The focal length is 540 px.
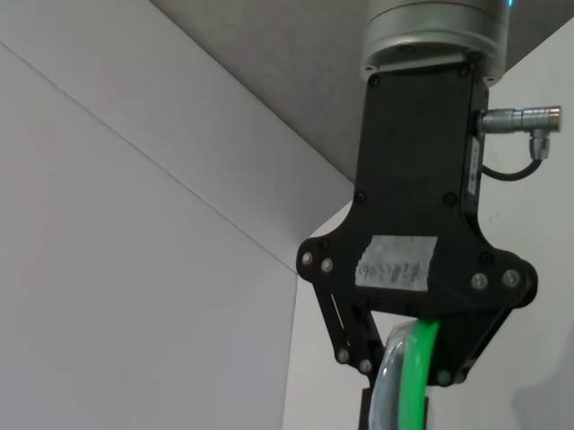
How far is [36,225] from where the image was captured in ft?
1.361

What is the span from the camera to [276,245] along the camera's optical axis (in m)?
0.575

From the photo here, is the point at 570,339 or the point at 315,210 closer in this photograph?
the point at 570,339

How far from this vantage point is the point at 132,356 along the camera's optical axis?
41.8 centimetres

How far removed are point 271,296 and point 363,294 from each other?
0.401 meters

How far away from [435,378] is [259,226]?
1.450 feet

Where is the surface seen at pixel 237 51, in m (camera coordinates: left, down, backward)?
(0.049, -0.189, -0.623)

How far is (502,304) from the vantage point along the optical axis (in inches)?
4.99

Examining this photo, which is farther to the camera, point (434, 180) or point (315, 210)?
point (315, 210)

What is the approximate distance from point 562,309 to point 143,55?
0.462m

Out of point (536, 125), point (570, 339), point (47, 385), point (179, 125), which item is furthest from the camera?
point (179, 125)

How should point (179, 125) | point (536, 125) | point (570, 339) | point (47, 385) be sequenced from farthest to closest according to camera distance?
point (179, 125) → point (47, 385) → point (570, 339) → point (536, 125)

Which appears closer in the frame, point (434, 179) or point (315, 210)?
point (434, 179)

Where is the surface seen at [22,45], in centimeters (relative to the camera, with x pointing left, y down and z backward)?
(22.3, -15.0, -47.8)

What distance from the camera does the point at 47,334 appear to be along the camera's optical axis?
1.266 ft

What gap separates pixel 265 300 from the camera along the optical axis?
530 millimetres

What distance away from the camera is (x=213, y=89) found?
619 millimetres

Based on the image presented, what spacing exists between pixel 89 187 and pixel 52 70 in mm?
116

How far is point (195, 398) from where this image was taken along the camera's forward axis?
436mm

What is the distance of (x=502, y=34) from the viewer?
141 mm

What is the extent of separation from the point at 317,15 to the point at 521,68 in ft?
0.849

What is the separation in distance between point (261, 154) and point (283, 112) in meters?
0.076

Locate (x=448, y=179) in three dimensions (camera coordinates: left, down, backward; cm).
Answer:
(-4.2, -0.9, -13.7)
